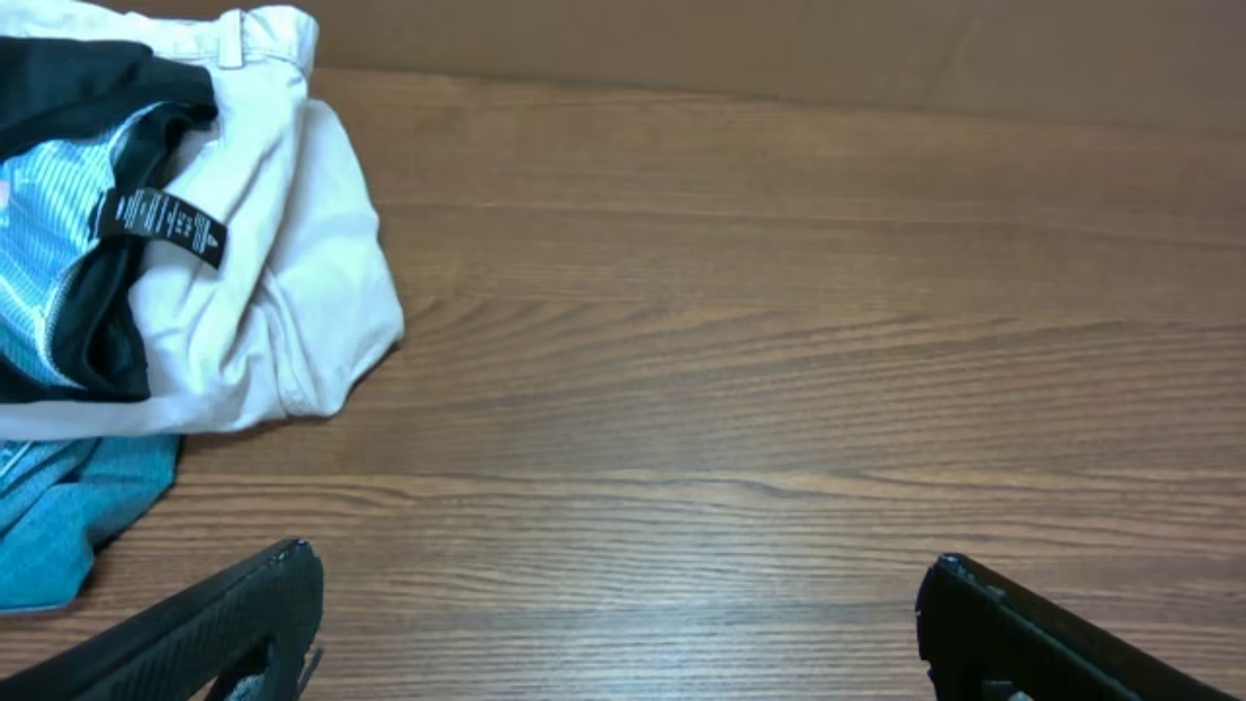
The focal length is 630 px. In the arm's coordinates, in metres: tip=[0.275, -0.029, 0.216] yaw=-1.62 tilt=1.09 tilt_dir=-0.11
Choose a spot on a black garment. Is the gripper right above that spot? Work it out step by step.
Black garment: at (74, 84)
Going straight down, the gripper lands: below the picture
Offset right in the picture ≈ -0.258 m
Offset up in the picture ≈ 0.252 m
Picture right, in the arm's axes = (cos(yaw), sin(yaw)) = (cos(-1.62), sin(-1.62)) = (-0.049, -0.999)
Picture up, in the arm's axes = (-sin(yaw), cos(yaw)) = (0.999, -0.049)
Move = offset right × picture right + offset up × picture up = -0.258 × (-0.049, -0.999) + 0.252 × (0.999, -0.049) = (0.264, 0.245) m
Target = tip + move = (0.275, -0.029) + (0.264, 0.245) = (0.539, 0.216) m
Length of the move = √(0.264² + 0.245²) = 0.360 m
Lined up (within 0.02 m)? 0.360 ≥ 0.02, so no
